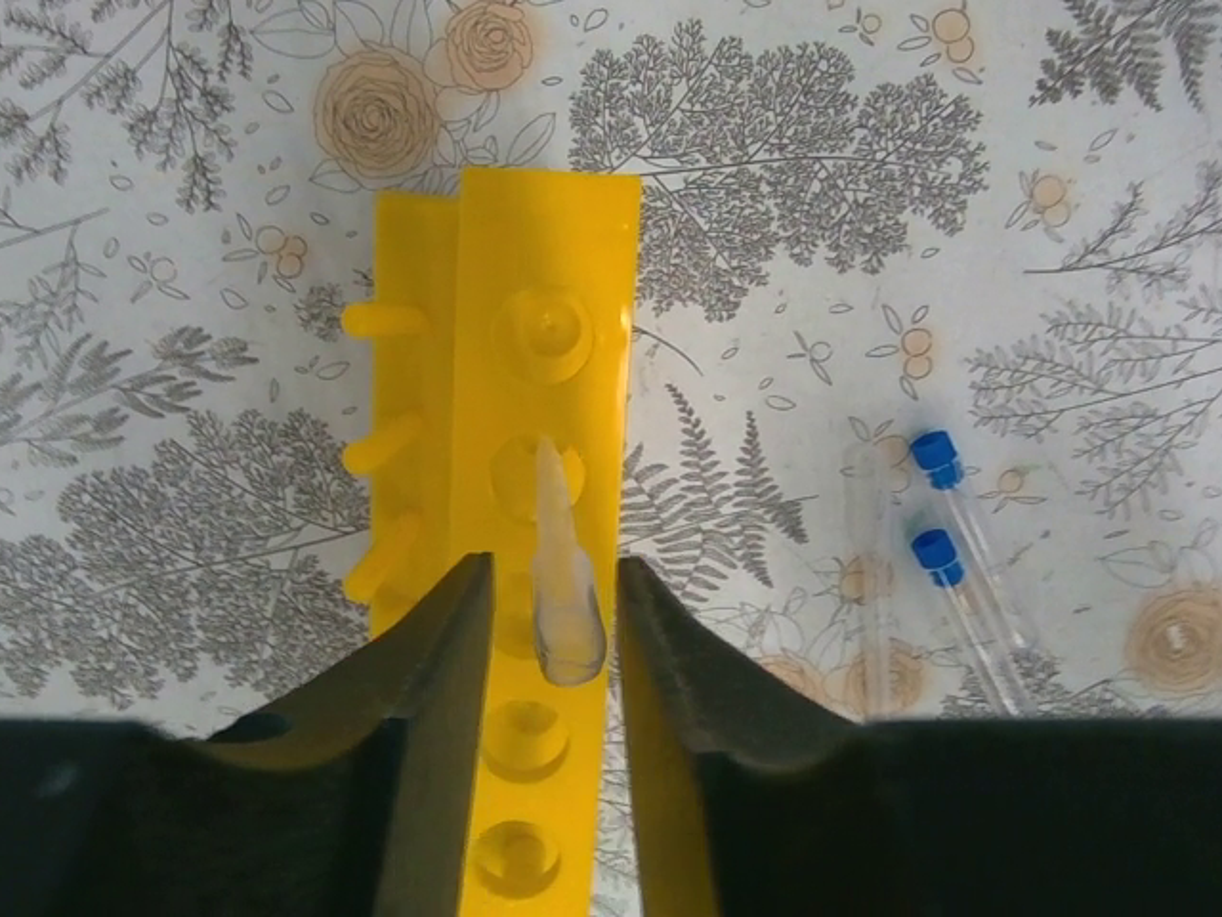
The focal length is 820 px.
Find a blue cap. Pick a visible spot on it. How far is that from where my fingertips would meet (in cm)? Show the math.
Where the fingertips would meet: pixel (555, 571), depth ≈ 14.9 cm
Blue cap: pixel (930, 447), depth ≈ 26.2 cm
Ahead = object depth - fingertip depth = 26.2 - 14.9 = 11.3 cm
Right of the fingertips ≈ 11.9 cm
Down from the fingertips ≈ -2.5 cm
Distance = sqrt(ahead^2 + right^2 + down^2) = sqrt(11.3^2 + 11.9^2 + (-2.5)^2) = 16.6 cm
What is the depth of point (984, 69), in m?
0.25
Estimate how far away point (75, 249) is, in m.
0.26
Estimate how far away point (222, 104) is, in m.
0.25
